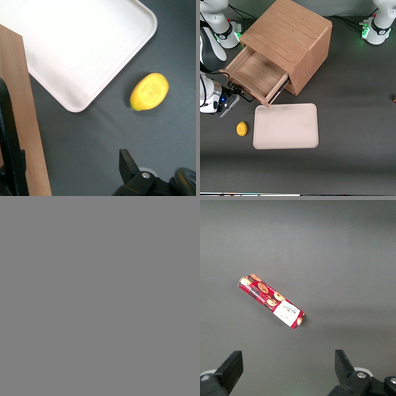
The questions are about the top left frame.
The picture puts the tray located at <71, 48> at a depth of 36cm.
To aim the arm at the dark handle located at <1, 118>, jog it 4cm to the left and 5cm up.
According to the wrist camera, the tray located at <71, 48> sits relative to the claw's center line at 14cm up.
